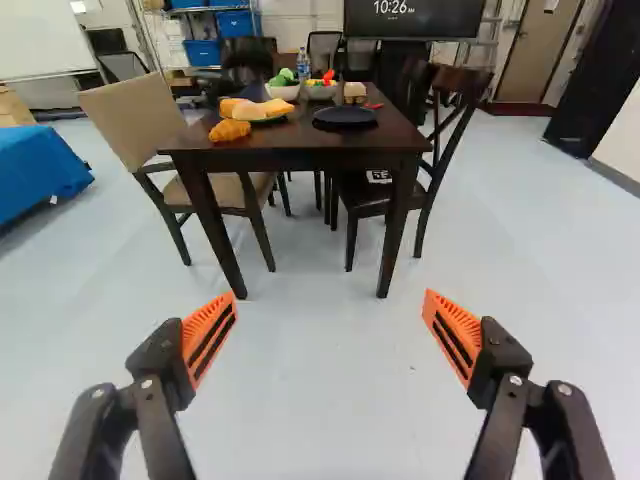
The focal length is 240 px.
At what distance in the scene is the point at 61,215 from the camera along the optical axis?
174.5 centimetres

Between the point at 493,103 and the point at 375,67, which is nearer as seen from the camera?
the point at 375,67

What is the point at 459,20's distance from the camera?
2.676m

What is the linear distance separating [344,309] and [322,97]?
0.976 m

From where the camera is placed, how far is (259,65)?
2911 mm

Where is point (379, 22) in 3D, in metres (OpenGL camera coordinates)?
(0.622, 2.825, -2.891)

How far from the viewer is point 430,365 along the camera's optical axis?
901mm

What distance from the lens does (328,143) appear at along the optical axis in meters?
0.688

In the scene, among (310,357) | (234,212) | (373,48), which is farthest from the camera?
(373,48)

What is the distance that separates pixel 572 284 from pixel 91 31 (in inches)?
245.41

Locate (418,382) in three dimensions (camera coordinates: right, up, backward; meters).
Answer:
(0.323, -0.480, -0.858)

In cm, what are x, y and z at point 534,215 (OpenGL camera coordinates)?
(141.0, 23.9, -161.1)

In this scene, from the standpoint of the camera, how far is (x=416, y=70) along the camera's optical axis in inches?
43.43

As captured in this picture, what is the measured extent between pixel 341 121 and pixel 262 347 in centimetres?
90.2

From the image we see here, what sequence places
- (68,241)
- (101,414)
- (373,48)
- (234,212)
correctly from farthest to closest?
(373,48) > (68,241) > (234,212) > (101,414)

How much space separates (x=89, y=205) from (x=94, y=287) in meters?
1.074

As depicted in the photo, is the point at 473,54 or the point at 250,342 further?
the point at 473,54

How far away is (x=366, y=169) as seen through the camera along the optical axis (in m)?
0.718

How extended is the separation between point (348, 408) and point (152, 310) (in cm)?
97.8

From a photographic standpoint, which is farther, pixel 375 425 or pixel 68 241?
pixel 68 241

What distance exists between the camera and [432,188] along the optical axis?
3.502 ft

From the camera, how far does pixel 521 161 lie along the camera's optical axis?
2338 mm

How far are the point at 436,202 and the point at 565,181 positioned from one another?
1.319 metres
